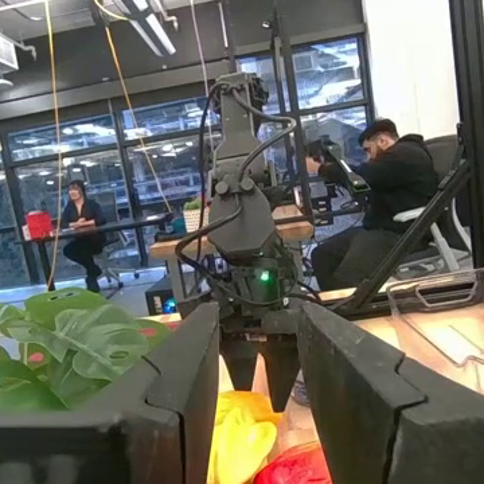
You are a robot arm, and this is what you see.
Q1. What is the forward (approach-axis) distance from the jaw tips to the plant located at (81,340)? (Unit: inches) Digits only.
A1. 4.0

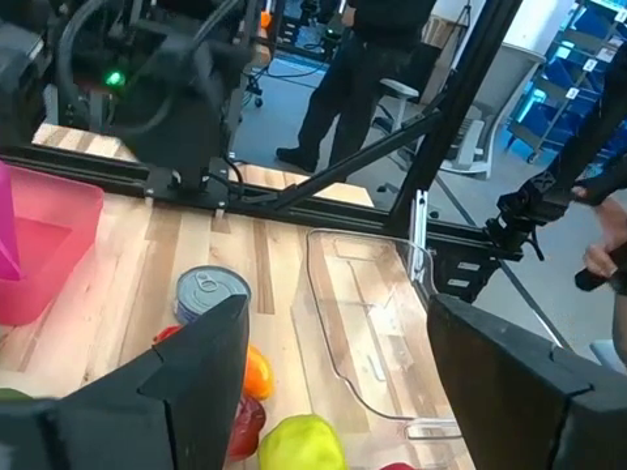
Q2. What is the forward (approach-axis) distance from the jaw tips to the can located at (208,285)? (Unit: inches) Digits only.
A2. 13.5

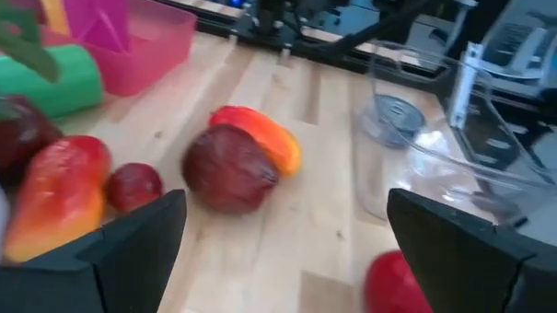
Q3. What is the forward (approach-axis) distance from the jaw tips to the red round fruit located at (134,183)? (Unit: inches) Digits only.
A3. 5.2

